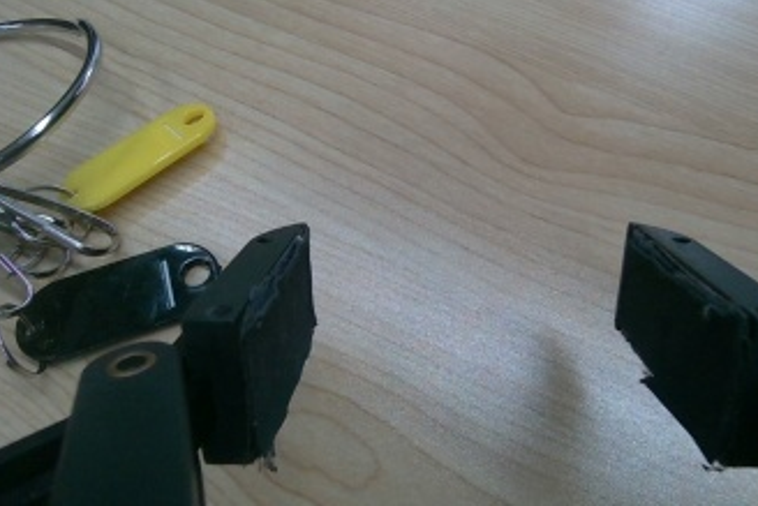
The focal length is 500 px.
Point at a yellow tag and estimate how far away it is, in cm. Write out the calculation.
Pixel: (114, 172)
Endpoints: (69, 201), (209, 110)
Size in the image = √((209 - 69)² + (201 - 110)²) = 167 px
Real size ≈ 4.5 cm
Depth = focal length · real size / size in the image = 500 · 4.5 / 167 = 13.5 cm
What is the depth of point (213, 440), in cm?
6.5
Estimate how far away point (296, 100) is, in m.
0.162
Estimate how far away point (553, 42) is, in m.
0.178
